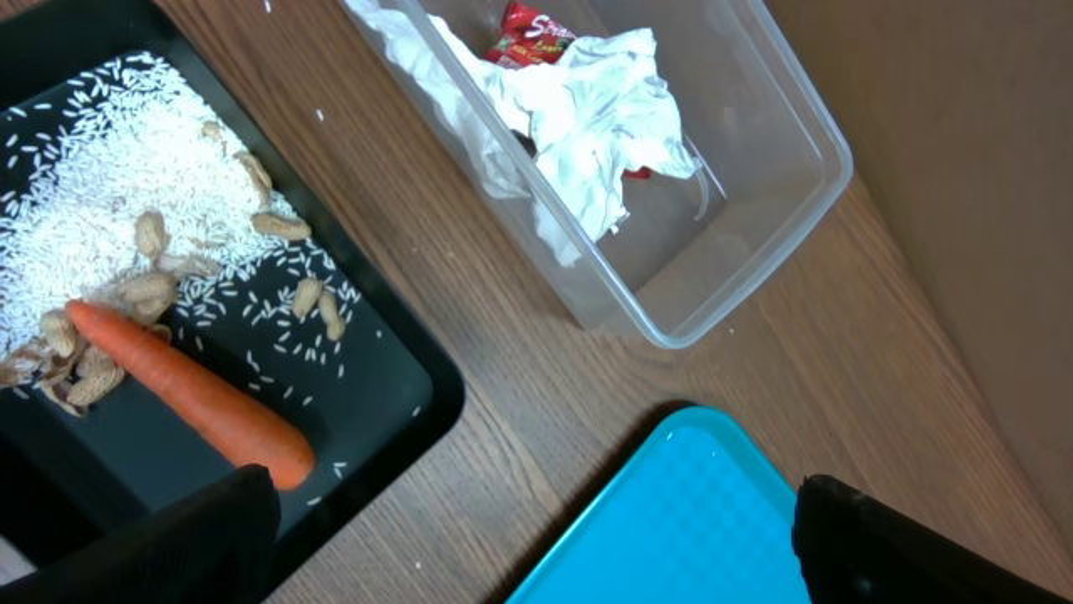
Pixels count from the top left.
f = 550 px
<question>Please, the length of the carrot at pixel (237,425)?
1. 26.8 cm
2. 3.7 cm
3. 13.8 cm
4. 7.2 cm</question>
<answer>3</answer>
